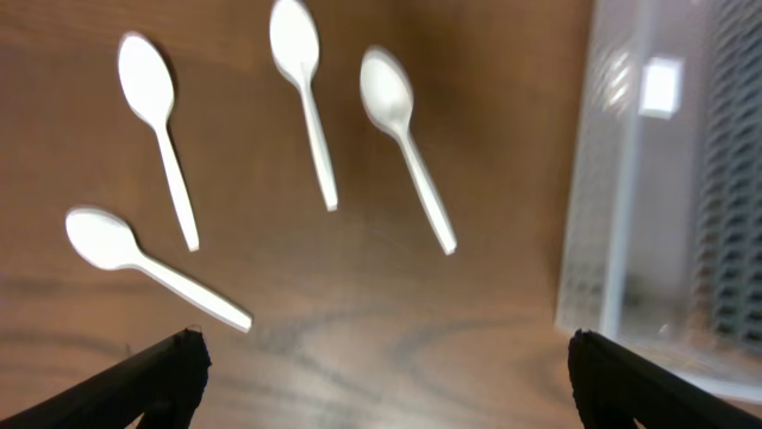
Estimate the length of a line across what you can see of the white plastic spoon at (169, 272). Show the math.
Real size ≈ 14.7 cm
Endpoints: (66, 221), (231, 304)
Size in the image = √((231 − 66)² + (304 − 221)²) = 185 px
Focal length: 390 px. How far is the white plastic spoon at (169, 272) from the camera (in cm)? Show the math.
Depth = focal length × real size / size in the image = 390 × 14.7 / 185 = 31.0 cm
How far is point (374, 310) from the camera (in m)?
0.307
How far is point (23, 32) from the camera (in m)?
0.314
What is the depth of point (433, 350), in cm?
30.6
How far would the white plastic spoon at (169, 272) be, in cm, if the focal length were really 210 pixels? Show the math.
Depth = focal length × real size / size in the image = 210 × 14.7 / 185 = 16.7 cm
